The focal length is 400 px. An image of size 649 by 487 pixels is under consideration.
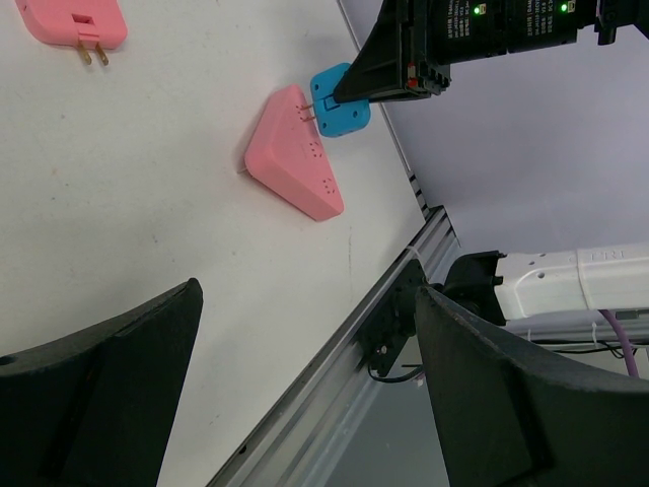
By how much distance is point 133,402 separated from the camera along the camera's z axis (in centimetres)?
9.8

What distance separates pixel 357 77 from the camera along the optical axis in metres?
0.370

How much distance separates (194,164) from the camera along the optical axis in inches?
13.70

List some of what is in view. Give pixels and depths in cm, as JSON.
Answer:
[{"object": "pink triangular socket block", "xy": [292, 163], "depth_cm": 38.1}]

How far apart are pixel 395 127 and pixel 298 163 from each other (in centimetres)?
40.3

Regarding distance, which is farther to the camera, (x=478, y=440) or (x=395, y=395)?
(x=395, y=395)

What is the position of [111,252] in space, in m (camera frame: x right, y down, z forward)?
(-0.150, 0.004, 0.279)

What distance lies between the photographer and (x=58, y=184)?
262 millimetres

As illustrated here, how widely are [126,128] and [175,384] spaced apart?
24.9 centimetres

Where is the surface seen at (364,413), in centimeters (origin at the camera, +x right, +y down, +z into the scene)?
(4.8, 19.2, 45.5)

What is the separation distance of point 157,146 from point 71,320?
5.90 inches

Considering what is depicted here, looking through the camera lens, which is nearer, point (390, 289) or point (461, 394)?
point (461, 394)

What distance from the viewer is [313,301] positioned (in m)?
0.430

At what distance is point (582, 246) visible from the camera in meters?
0.664

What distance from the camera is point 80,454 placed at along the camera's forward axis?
7.8 cm

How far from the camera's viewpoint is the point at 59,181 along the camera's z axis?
26.3 centimetres

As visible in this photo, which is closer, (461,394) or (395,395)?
(461,394)
